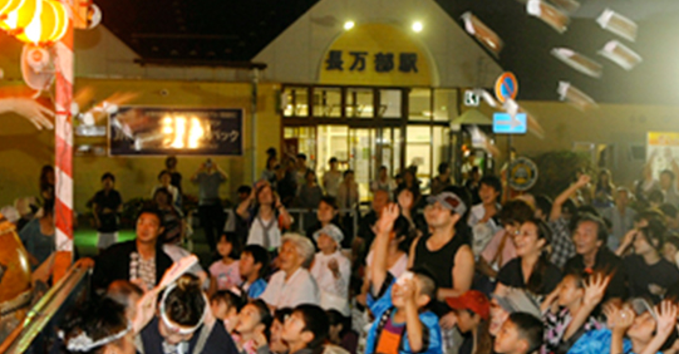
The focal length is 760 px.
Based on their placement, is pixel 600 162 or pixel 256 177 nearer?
pixel 256 177

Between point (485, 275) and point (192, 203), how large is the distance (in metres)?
12.5

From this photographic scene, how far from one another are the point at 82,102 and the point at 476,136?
1153 centimetres

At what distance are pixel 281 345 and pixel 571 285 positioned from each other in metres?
2.16

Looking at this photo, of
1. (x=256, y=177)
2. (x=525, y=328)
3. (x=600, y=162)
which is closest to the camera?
(x=525, y=328)

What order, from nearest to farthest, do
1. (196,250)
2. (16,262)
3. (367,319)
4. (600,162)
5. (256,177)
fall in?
(16,262) < (367,319) < (196,250) < (256,177) < (600,162)

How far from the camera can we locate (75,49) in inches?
818

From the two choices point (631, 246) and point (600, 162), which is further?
point (600, 162)

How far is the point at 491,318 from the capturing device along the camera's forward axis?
18.9 feet

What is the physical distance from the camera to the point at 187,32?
2507 cm

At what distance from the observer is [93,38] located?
2134 cm

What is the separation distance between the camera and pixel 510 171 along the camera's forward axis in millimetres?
15801

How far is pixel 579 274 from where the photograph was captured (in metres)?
5.78

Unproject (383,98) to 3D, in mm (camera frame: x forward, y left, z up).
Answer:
(24395, -1408, 2515)

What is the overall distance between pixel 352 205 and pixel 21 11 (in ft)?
41.2

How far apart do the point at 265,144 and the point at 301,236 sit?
15.7 meters

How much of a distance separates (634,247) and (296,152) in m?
16.2

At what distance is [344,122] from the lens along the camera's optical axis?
23758 mm

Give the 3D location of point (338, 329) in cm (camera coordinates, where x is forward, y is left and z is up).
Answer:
(621, 1, -125)

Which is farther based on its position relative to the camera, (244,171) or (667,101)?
(667,101)

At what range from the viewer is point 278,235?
10468mm

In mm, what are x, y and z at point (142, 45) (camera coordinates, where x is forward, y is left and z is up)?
(24171, 6272, 4176)

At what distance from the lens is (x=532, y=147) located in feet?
87.9
